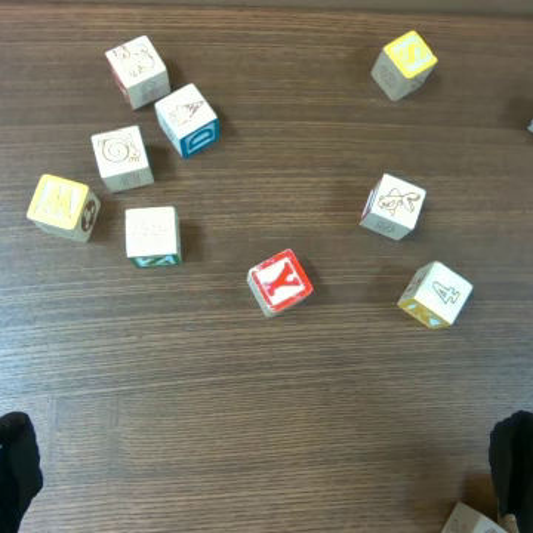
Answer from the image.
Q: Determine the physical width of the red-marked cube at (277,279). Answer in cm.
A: It's about 3.3 cm across.
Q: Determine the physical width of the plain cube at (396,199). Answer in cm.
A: It's about 3.4 cm across.
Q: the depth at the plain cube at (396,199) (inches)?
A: 12.2 in, roughly.
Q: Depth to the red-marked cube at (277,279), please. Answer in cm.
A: 29.1 cm.
